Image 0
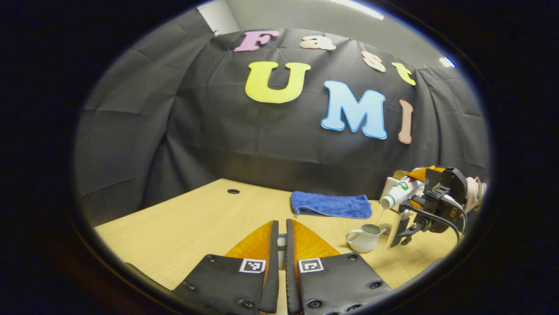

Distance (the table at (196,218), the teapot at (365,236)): 45.5 cm.
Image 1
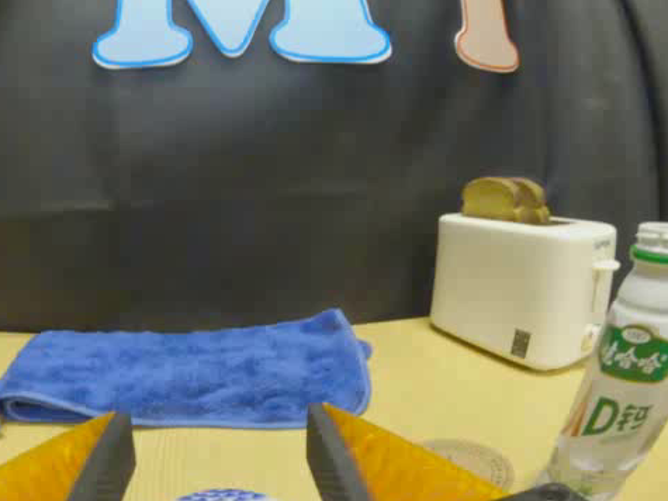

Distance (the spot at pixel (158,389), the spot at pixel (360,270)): 34.6 cm.
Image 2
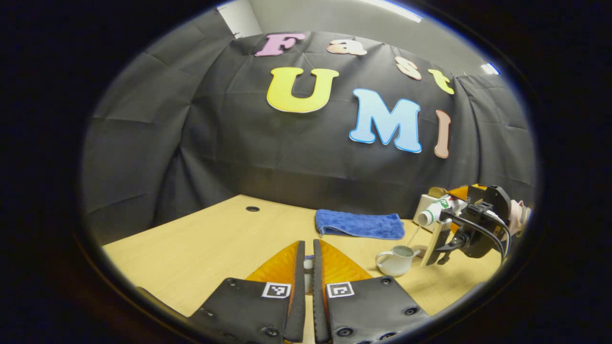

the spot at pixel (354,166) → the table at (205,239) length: 67.1 cm.
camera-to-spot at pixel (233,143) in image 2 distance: 70.3 cm.
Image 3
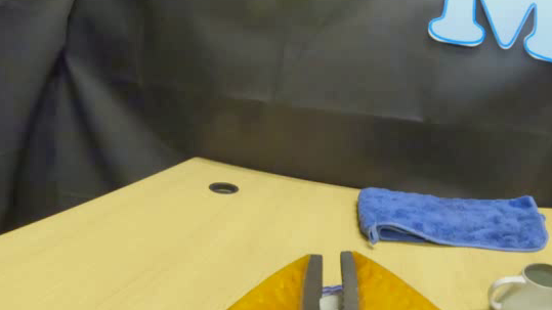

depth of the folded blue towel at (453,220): 52.0 cm.
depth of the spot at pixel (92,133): 84.2 cm.
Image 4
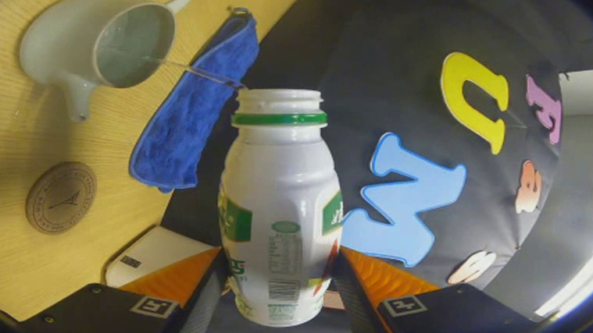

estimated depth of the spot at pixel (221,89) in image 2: 64.8 cm.
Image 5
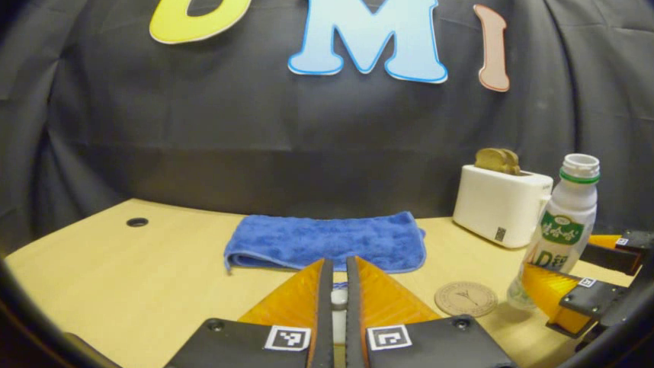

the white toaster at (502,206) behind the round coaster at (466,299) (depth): 14.7 cm.
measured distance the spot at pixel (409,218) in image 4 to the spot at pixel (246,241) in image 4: 54.2 cm.
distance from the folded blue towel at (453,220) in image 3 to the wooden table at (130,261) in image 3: 51.6 cm.
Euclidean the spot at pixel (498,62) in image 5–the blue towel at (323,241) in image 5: 77.8 cm.
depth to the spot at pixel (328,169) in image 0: 71.0 cm.
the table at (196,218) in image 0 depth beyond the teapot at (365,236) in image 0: 8.0 cm.
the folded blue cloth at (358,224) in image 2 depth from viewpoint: 54.5 cm.
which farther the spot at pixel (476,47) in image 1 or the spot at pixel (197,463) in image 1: The spot at pixel (476,47) in image 1.
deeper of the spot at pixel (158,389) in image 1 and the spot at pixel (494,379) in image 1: The spot at pixel (494,379) in image 1.
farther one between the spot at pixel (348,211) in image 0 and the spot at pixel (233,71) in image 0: The spot at pixel (233,71) in image 0.
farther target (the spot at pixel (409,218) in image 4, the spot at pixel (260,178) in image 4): The spot at pixel (409,218) in image 4.
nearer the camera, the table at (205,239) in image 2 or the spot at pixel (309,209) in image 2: The table at (205,239) in image 2.
